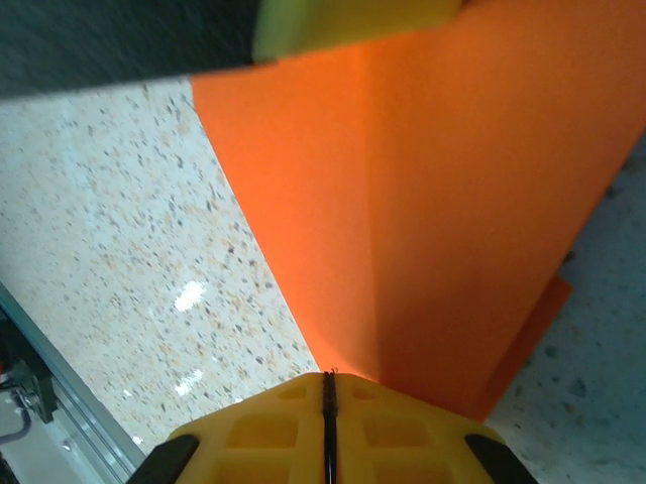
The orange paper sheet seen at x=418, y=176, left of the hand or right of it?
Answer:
Right
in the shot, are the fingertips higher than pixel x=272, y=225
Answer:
No
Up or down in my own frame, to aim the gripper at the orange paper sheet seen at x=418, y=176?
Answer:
Up
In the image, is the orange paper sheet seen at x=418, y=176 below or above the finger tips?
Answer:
Above
